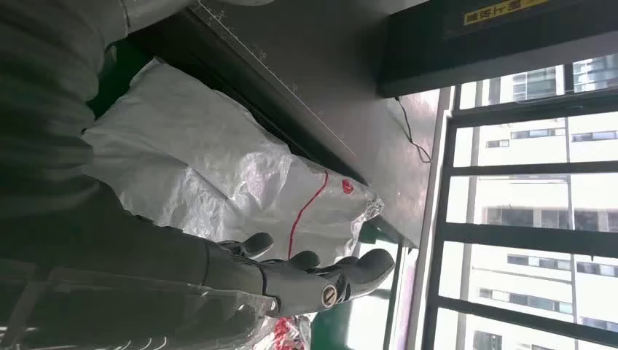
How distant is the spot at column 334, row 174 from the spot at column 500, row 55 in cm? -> 23 centimetres.
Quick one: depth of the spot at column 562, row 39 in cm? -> 31 centimetres.
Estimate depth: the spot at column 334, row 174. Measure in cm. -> 38 centimetres.
